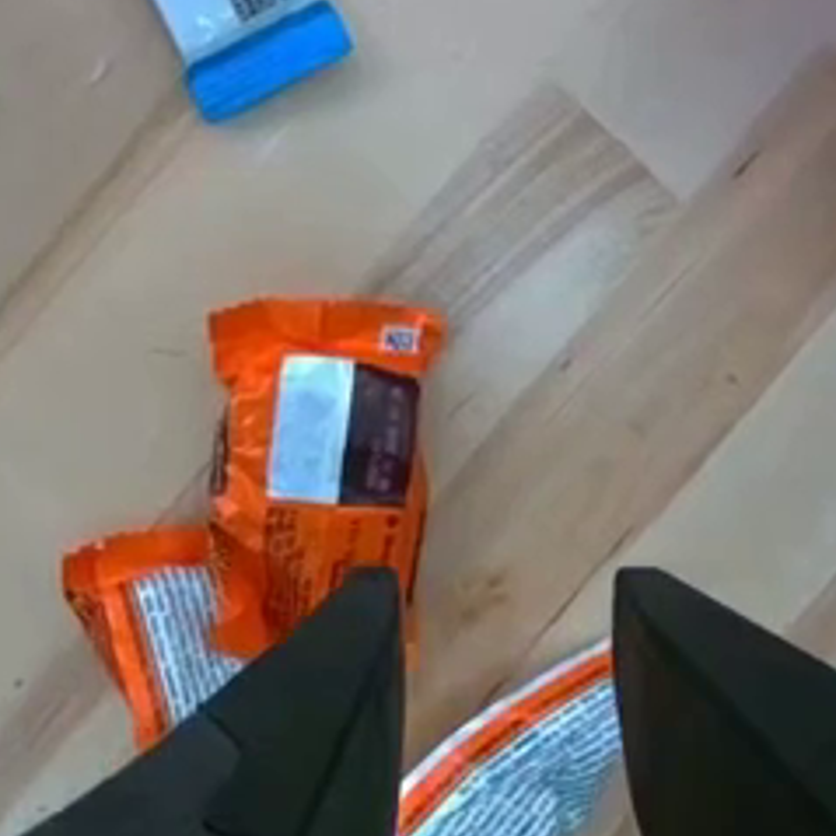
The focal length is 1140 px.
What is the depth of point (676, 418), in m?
0.258
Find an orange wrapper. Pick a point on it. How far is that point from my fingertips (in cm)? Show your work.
Where the fingertips would meet: at (513, 614), depth ≈ 11.0 cm
Orange wrapper: at (316, 358), depth ≈ 22.9 cm
Ahead = object depth − fingertip depth = 22.9 − 11.0 = 11.9 cm
Right of the fingertips ≈ -2.9 cm
Down from the fingertips ≈ -3.1 cm
Total distance = √(ahead² + right² + down²) = √(11.9² + (-2.9)² + (-3.1)²) = 12.6 cm
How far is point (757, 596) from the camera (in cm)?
26.6
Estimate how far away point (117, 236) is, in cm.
23.8
